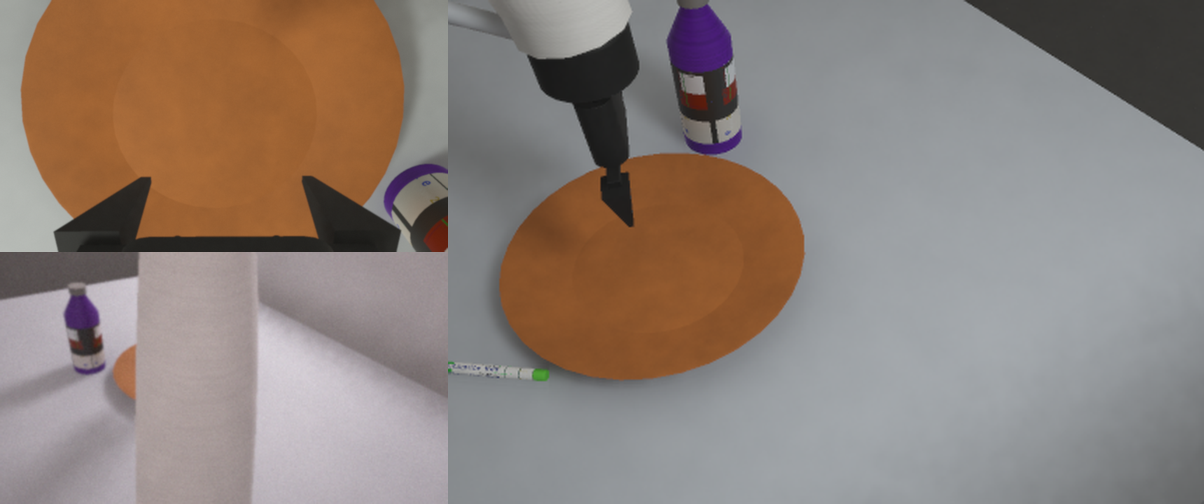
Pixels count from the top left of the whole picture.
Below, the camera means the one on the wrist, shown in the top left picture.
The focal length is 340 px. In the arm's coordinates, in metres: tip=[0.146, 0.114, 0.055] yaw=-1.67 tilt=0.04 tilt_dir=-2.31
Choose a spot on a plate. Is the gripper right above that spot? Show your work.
Plate: pixel (212, 107)
Spot straight below the gripper: (221, 114)
Gap right in the picture ≈ -0.007 m
Gap up in the picture ≈ 0.005 m
Picture right, in the arm's axes = (cos(yaw), sin(yaw)) = (cos(-1.67), sin(-1.67)) = (-0.099, -0.995)
Picture up, in the arm's axes = (-sin(yaw), cos(yaw)) = (0.995, -0.099)
Move = gap right · picture right + gap up · picture up = -0.007 · (-0.099, -0.995) + 0.005 · (0.995, -0.099) = (0.006, 0.006) m
New position = tip + move = (0.146, 0.114) + (0.006, 0.006) = (0.152, 0.120) m
Distance to move = √(0.006² + 0.006²) = 0.008 m
Lined up (within 0.02 m)? 0.008 < 0.02, so yes
